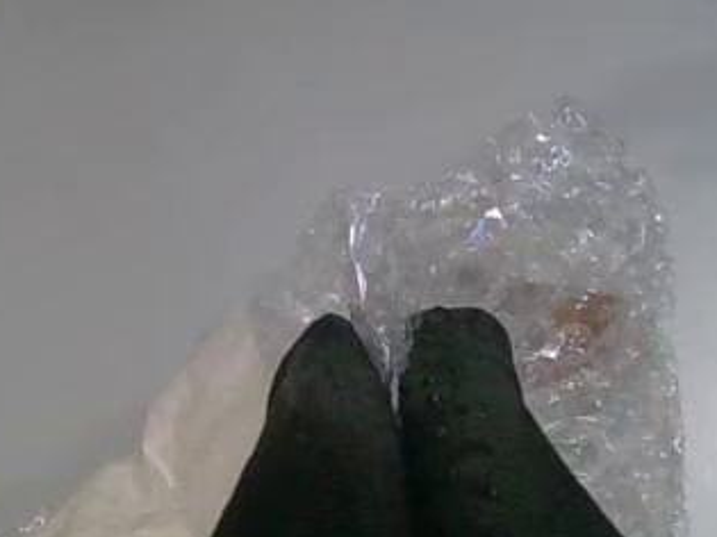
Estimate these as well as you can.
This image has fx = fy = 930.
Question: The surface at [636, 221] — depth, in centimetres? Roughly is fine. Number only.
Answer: 13

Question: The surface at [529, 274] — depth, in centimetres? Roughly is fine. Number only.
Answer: 12

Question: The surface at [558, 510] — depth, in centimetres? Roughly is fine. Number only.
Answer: 7

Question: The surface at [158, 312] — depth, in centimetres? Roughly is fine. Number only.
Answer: 24

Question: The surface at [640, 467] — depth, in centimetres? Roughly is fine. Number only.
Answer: 12

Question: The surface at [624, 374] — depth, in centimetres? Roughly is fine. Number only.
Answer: 12

